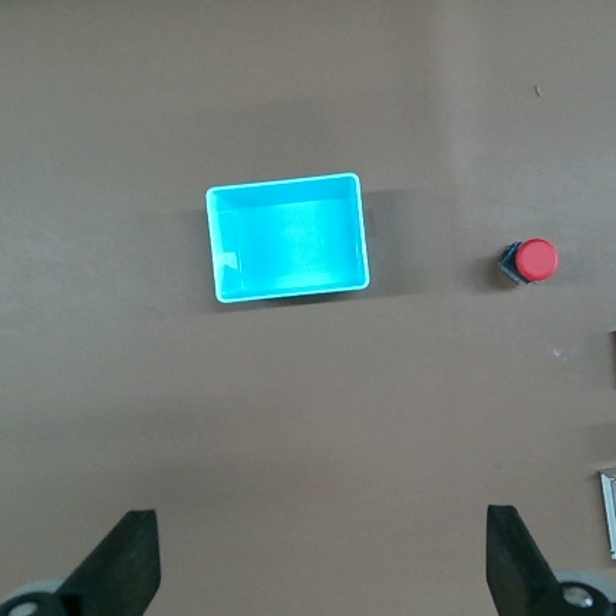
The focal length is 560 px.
To come at the button at (x=532, y=262) from its side facing the gripper, should you approach it from its right or left, in the camera's view?
Answer:
Left
The button at (x=532, y=262) lands on which side, right or left, if the image is flipped side-to-side?
Answer:
Left
